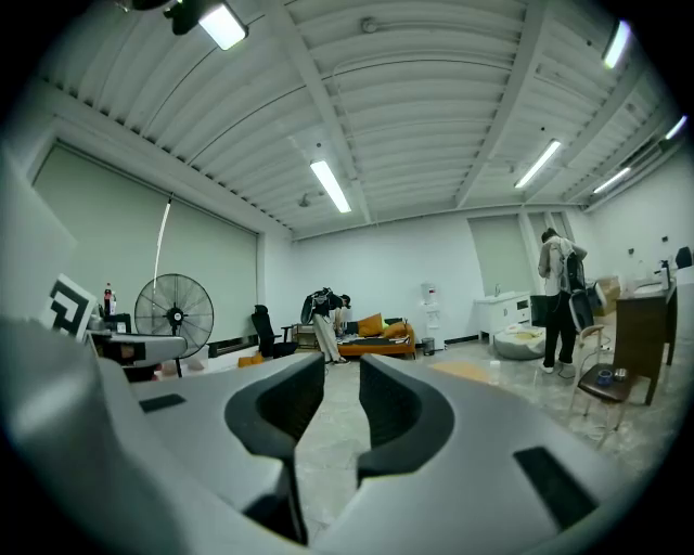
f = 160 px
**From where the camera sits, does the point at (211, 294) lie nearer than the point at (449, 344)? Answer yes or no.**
yes

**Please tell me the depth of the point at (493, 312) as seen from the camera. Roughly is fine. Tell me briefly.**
2.2 m or so.

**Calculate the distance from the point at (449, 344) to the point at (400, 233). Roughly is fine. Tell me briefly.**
Just about 2.5 m.

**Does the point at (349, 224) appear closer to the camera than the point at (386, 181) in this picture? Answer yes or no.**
no

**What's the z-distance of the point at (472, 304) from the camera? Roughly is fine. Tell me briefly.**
About 2.8 m.

